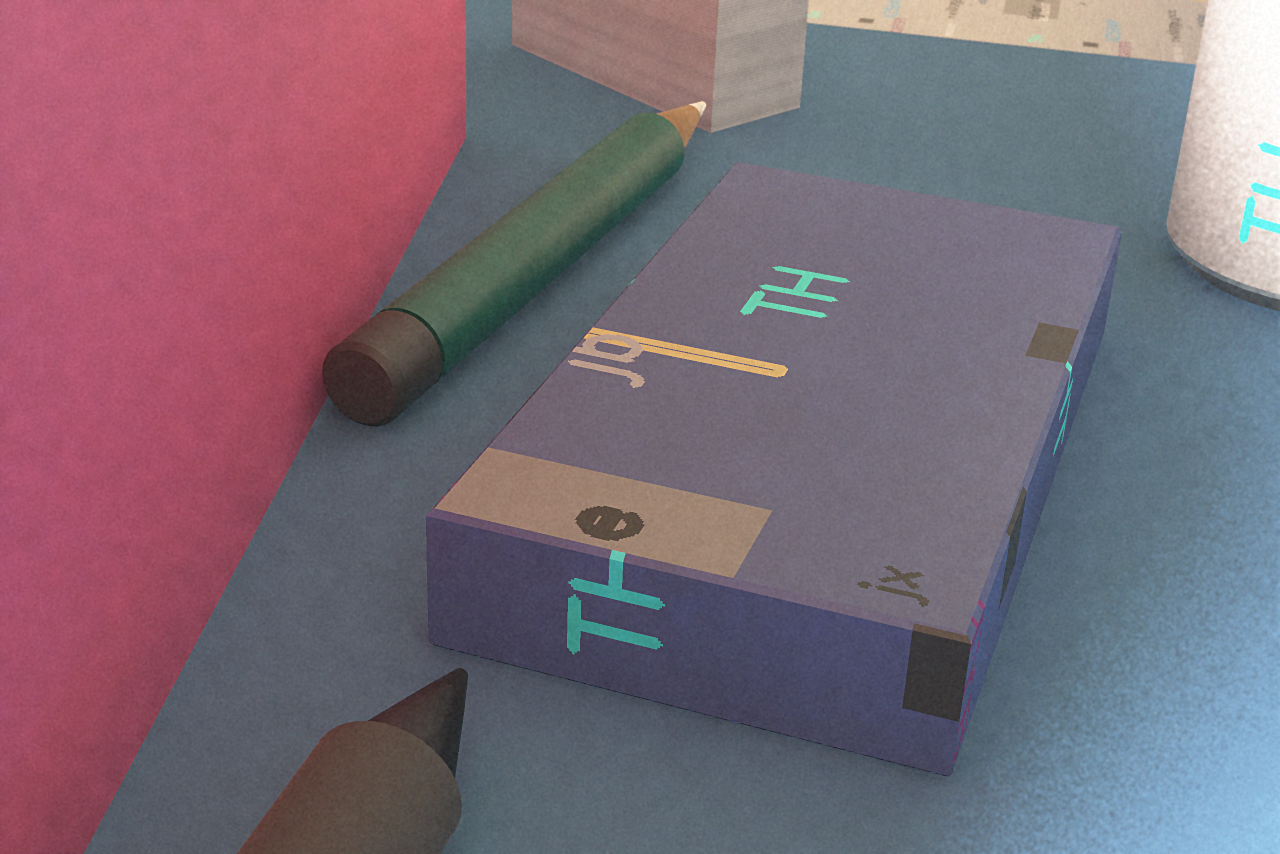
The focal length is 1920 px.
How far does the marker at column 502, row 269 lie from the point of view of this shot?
31 cm
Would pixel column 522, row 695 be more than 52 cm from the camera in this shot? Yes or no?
no
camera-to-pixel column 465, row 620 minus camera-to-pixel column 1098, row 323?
-7 cm
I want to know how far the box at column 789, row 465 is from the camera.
25 cm
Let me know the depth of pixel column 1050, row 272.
30 cm
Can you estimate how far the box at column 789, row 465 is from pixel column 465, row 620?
5 cm
